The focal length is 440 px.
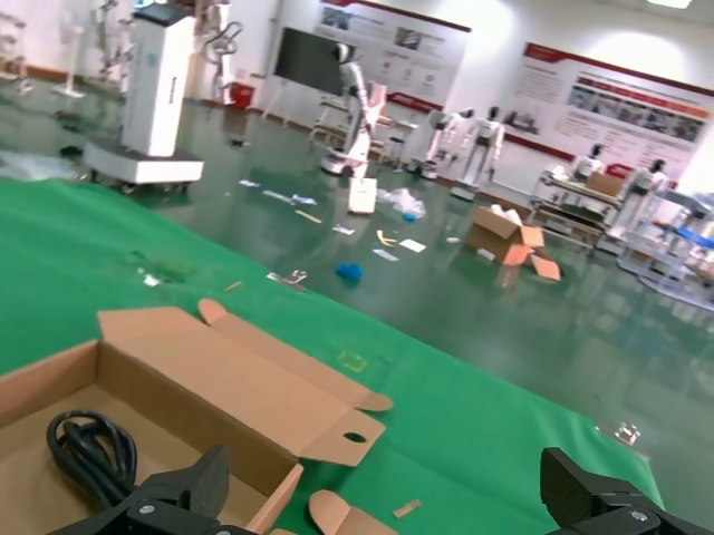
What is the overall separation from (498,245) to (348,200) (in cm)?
163.3

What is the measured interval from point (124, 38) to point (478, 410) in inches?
240.41

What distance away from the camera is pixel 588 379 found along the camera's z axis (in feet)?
9.727

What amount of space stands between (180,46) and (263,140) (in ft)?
11.850

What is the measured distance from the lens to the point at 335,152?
5.817 m

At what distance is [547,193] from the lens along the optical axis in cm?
643.1

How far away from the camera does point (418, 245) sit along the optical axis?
409.3cm

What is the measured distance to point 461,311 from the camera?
10.197ft

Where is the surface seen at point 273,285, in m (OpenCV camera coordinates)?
(-0.150, 0.027, 0.767)

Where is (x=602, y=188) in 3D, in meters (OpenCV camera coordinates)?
(3.386, -1.136, 6.030)

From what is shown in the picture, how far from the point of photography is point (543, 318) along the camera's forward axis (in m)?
3.679

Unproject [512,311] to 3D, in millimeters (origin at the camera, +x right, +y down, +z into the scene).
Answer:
(1221, 327, 3481)

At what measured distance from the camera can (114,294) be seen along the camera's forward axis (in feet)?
1.949

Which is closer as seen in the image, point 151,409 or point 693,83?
point 151,409

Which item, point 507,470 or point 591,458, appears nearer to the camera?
point 507,470

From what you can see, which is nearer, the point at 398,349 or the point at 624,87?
the point at 398,349

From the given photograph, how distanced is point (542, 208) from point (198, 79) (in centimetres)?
559.1

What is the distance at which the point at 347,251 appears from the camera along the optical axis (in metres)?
3.335

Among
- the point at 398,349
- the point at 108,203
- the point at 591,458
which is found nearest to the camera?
the point at 591,458

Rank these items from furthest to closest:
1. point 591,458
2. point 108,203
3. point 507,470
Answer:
point 108,203 > point 591,458 > point 507,470

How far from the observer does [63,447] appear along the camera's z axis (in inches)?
13.69

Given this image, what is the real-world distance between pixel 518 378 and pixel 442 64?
555.4 cm

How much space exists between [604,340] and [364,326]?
3.702m
